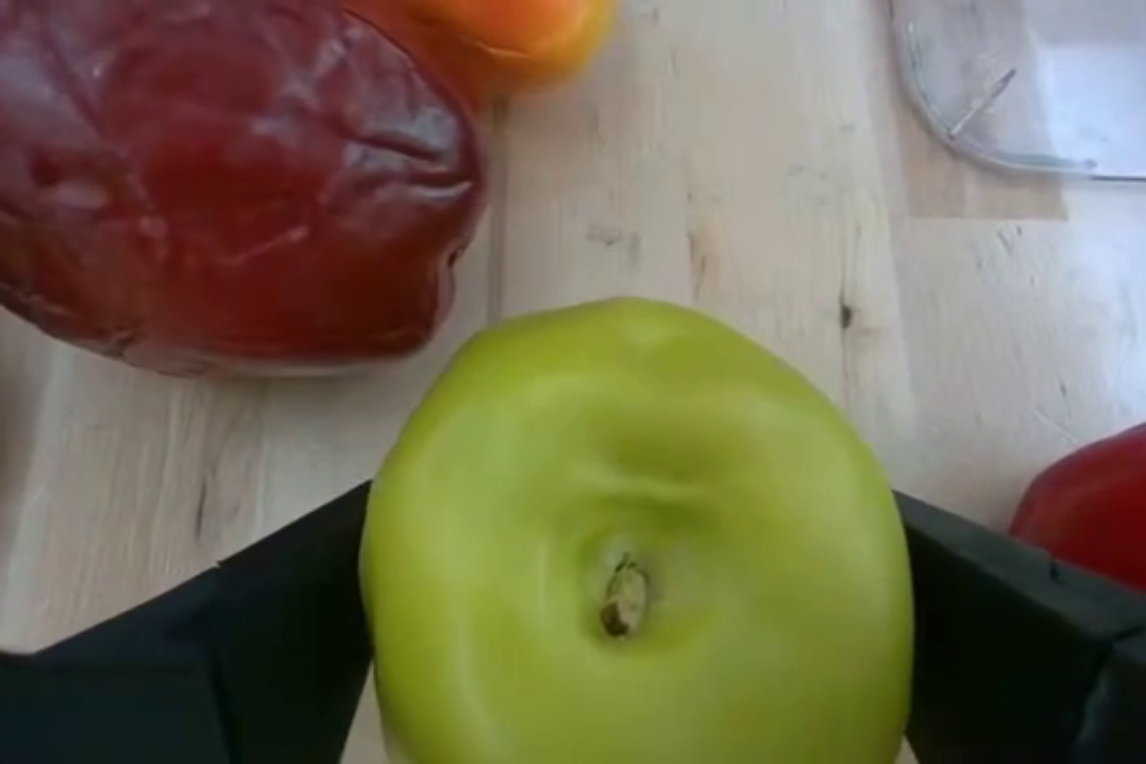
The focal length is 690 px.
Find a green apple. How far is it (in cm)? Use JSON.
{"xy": [637, 542], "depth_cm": 7.5}
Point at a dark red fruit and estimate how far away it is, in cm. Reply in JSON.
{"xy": [192, 170], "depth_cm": 8.2}
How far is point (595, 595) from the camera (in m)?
0.073
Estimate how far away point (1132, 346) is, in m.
0.150
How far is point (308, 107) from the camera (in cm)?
8.3
